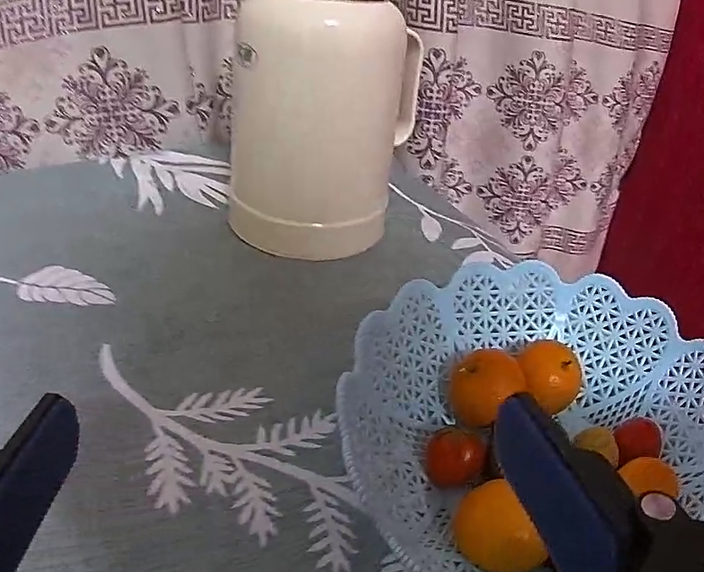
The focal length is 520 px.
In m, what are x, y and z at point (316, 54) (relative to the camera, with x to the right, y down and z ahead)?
(-0.019, -0.144, 0.302)

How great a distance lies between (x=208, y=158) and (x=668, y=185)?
916 mm

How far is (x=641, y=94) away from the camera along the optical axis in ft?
2.93

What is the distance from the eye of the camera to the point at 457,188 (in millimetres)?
823

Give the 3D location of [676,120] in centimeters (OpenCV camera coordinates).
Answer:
(68.4, -32.3, 88.6)

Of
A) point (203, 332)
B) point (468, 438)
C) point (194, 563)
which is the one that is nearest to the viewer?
point (194, 563)

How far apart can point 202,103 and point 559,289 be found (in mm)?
423

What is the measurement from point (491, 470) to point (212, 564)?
126mm

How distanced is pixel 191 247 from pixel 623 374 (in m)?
0.30

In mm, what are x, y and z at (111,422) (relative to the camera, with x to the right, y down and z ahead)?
(-116, 69, 231)

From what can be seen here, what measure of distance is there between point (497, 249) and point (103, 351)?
29.6cm

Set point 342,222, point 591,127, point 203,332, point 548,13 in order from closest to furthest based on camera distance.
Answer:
1. point 203,332
2. point 342,222
3. point 548,13
4. point 591,127

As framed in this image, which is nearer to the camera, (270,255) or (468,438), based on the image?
(468,438)

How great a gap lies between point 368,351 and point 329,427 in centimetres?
4.8

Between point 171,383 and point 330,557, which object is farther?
point 171,383

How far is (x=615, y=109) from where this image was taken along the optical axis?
0.82 m

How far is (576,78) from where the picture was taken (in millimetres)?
775

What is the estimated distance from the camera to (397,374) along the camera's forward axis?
25.1cm

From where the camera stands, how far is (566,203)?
35.83 inches

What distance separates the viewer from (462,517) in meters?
0.19

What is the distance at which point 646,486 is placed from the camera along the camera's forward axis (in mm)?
195

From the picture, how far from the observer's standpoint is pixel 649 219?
96.9cm

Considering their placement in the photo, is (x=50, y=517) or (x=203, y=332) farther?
(x=203, y=332)
